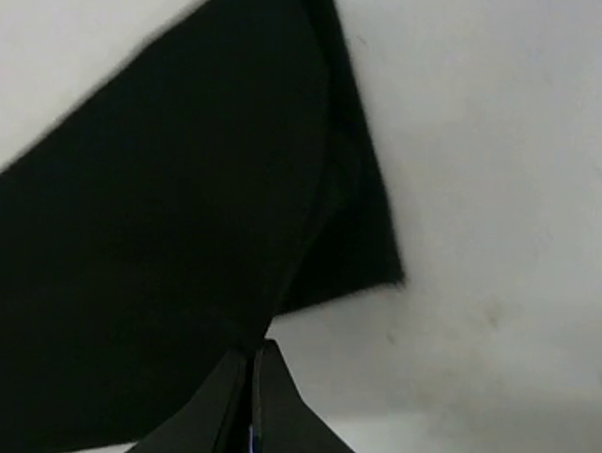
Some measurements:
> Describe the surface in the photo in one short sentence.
It is a pale, whitish surface with a few faint smudges.
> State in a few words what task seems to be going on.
Handling or folding a dark cloth
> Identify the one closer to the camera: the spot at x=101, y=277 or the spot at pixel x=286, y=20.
the spot at pixel x=286, y=20
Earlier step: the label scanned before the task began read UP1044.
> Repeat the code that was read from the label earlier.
UP1044
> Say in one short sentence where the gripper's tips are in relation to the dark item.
The gripper's tips are at the lower edge of the dark cloth-like item.
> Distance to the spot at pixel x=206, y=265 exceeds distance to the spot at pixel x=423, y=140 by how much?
around 0.057 m
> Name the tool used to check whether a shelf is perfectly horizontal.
A spirit level
